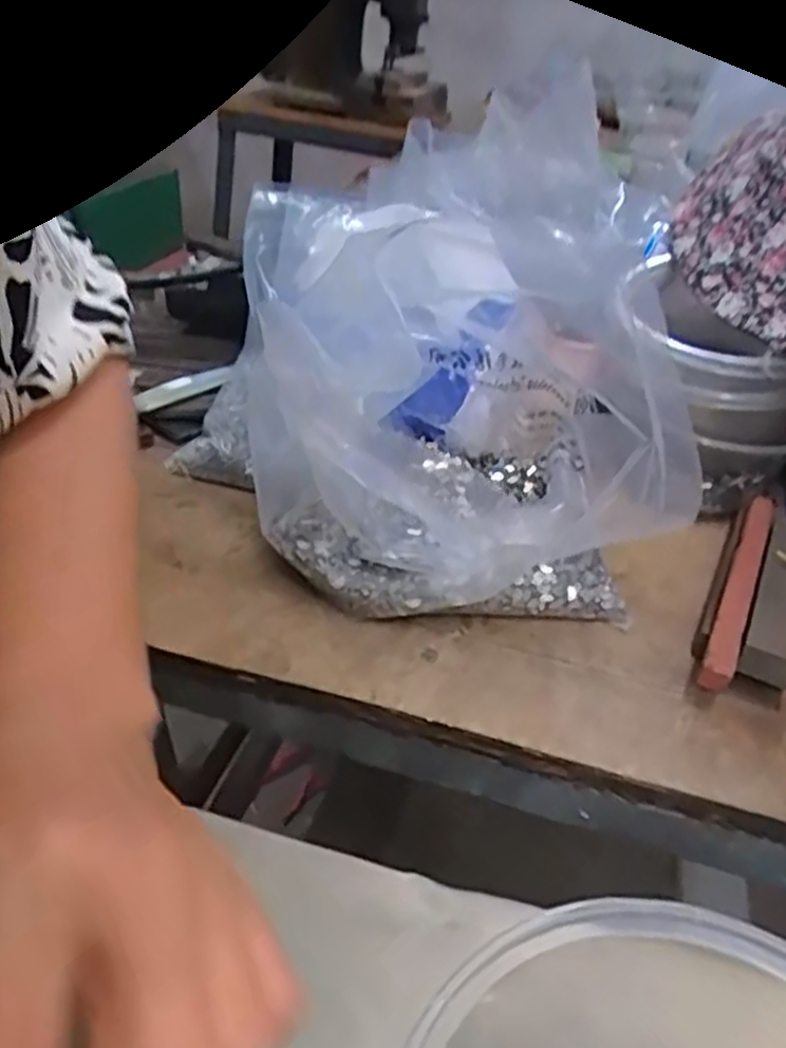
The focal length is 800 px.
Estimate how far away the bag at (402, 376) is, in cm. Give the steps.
Edges: (571, 66), (571, 619)
Real size ≈ 28.5 cm
Size in the image = 619 − 66 = 553 px
Depth = focal length × real size ÷ size in the image = 800 × 28.5 ÷ 553 = 41.2 cm
